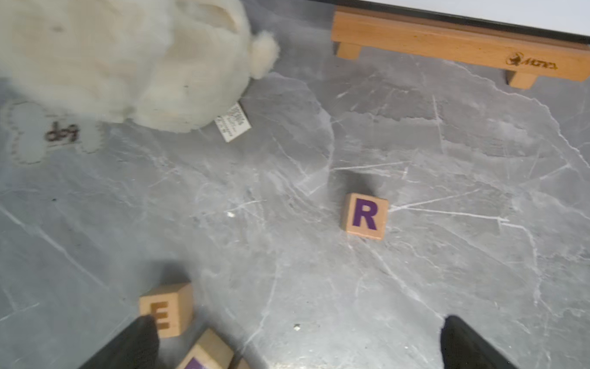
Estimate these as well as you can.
> Need depth of pixel column 430, row 258 from the camera.
a. 459 millimetres
b. 245 millimetres
b. 245 millimetres
> Range to pixel column 64, row 334?
a. 387 millimetres
b. 596 millimetres
c. 252 millimetres
c. 252 millimetres
> Work out how far pixel column 308, row 56 is from the camera's viewpoint.
a. 260 millimetres
b. 173 millimetres
c. 390 millimetres
a. 260 millimetres
> quick q: pixel column 551, row 364 under 600 millimetres from the cam?
a. Yes
b. No
a. Yes
